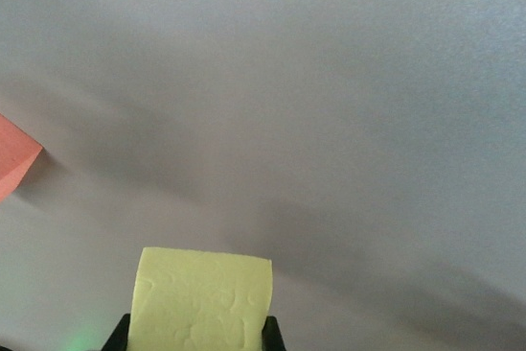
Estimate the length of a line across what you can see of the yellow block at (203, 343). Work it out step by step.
True span ≈ 4.7 cm
Edges: (128, 338), (260, 347)
Span in pixels = sqrt((260 - 128)^2 + (347 - 338)^2) = 132 px
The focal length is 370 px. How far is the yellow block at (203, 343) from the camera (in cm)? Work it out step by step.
Depth = focal length * true span / span in pixels = 370 * 4.7 / 132 = 13.2 cm
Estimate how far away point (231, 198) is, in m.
0.285
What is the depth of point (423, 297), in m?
0.308
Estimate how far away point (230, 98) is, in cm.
23.9
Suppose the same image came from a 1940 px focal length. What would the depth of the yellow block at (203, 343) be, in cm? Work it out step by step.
Depth = focal length * true span / span in pixels = 1940 * 4.7 / 132 = 69.1 cm
